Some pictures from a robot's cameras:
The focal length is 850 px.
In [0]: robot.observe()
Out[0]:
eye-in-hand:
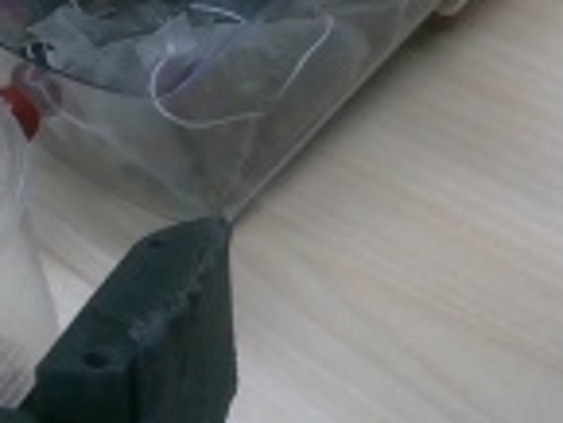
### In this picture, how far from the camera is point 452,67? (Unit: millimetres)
300 mm

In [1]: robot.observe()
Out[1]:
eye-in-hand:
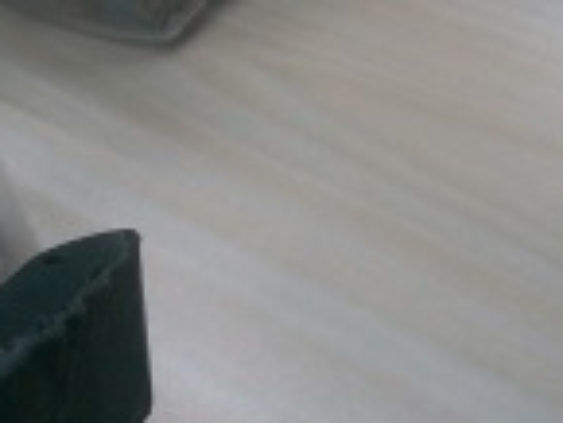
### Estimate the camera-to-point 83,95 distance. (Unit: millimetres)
227 mm

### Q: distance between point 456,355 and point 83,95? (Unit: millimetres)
120 mm

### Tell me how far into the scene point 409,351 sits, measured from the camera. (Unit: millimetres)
170 mm

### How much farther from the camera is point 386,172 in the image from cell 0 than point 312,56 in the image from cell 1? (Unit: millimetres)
42 mm

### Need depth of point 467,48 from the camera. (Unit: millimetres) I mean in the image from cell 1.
221 mm

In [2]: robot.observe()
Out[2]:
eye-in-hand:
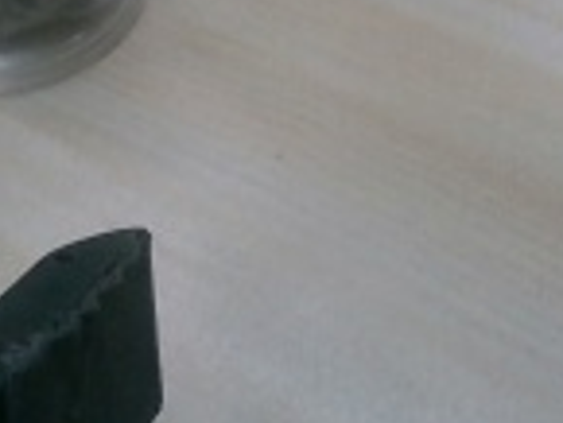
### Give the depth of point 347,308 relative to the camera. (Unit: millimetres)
128 mm

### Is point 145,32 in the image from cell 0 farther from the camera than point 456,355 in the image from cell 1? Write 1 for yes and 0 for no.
1

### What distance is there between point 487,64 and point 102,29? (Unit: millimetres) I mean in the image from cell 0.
138 mm

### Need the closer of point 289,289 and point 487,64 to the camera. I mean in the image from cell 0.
Point 289,289

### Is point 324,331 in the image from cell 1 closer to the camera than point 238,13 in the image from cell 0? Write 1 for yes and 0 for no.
1

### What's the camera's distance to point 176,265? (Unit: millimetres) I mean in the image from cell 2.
136 mm

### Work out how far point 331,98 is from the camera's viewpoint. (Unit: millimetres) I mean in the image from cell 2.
150 mm

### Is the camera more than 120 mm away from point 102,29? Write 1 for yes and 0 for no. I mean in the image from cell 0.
1

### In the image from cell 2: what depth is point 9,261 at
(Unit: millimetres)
139 mm

